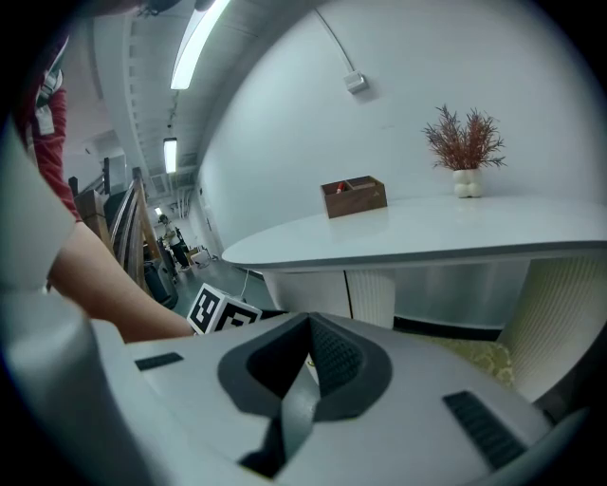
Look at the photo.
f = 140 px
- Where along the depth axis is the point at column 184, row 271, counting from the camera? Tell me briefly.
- 3474 mm.
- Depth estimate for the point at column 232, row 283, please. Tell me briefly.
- Somewhere near 2007 mm.
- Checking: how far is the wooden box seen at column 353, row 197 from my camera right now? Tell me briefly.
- Maybe 418 mm.
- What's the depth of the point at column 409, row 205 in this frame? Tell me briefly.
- That's 359 mm.
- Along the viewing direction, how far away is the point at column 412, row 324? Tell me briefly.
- 685 mm.
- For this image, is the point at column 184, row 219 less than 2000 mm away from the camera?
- No
